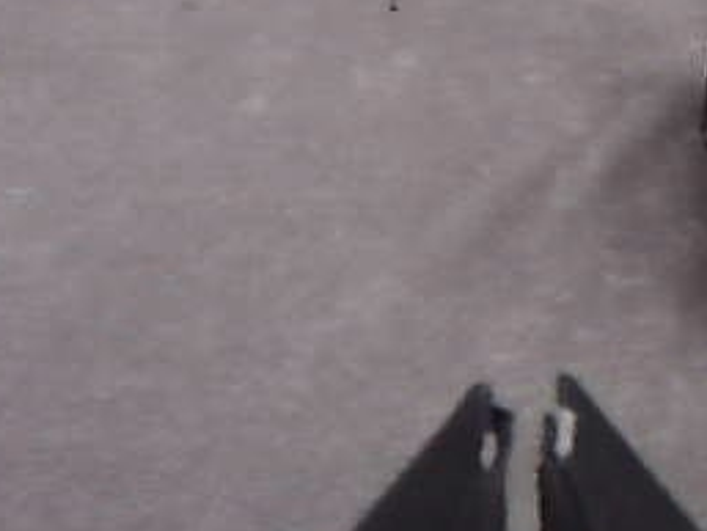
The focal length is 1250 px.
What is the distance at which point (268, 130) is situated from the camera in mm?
396

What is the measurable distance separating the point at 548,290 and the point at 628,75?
12.1cm

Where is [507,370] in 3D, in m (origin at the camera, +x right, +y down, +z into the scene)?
(0.037, 0.025, 0.304)

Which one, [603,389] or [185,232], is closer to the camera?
[603,389]

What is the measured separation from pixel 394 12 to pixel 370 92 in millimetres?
59

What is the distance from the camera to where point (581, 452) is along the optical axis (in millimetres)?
110

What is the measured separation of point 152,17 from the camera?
1.515 feet

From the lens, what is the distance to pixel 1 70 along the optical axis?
1.418ft

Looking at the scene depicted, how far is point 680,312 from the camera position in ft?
1.043

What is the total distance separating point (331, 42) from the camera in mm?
442

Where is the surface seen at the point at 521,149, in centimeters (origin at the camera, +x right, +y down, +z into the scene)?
(5.1, -3.5, 38.2)

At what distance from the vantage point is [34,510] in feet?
0.921

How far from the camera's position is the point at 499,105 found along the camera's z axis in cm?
40.4

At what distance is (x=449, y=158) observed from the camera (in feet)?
1.243

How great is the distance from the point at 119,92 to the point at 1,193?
0.201 feet

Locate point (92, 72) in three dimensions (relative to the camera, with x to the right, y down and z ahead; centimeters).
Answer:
(-8.7, -6.5, 43.0)

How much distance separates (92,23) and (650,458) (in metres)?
0.273

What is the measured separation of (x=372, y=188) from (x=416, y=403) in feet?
0.295

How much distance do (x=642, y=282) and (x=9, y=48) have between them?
240 mm
